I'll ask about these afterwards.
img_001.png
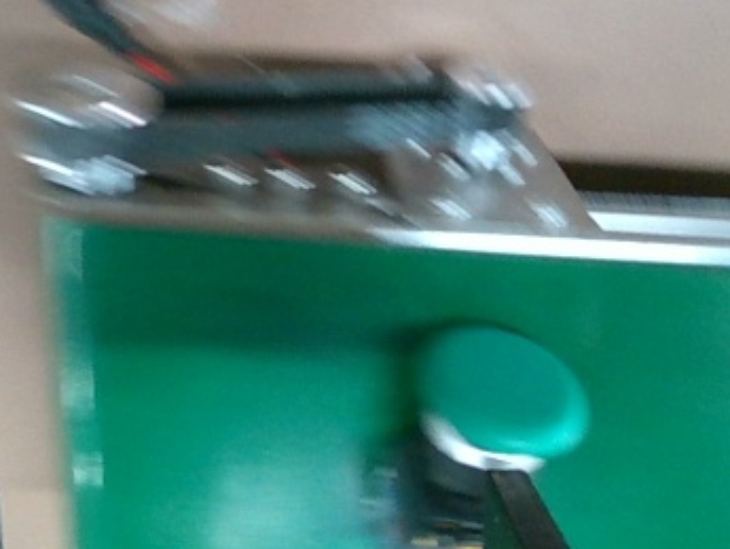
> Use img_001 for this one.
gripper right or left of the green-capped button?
left
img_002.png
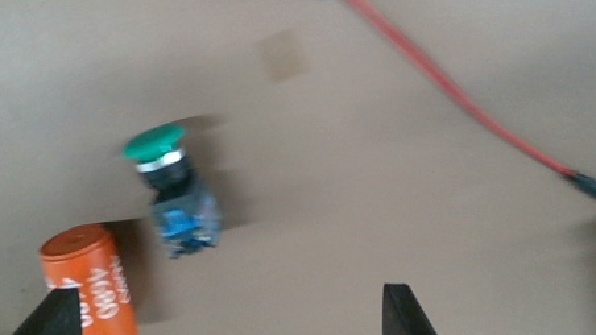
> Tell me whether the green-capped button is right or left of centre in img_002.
left
